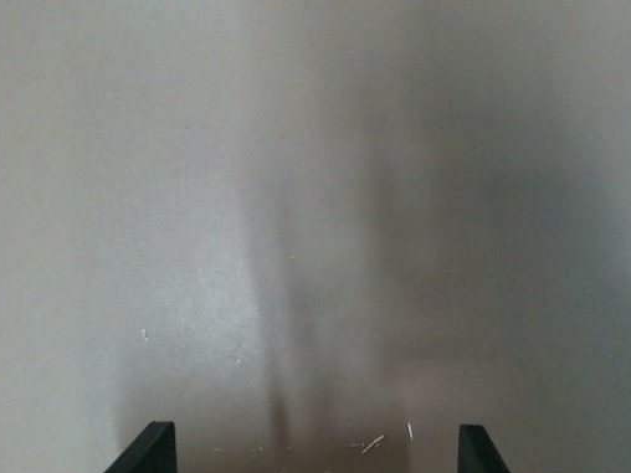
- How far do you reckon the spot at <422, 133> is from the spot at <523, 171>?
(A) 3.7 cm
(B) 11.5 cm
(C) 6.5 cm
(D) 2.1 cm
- (C) 6.5 cm
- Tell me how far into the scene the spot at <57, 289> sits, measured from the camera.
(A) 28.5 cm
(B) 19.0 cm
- (A) 28.5 cm
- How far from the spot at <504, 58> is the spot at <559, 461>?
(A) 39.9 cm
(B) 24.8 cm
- (B) 24.8 cm
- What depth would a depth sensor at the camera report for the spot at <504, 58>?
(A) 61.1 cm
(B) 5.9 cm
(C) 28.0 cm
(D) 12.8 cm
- (C) 28.0 cm
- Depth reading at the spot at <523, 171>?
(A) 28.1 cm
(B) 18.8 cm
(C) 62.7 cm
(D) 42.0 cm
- (A) 28.1 cm
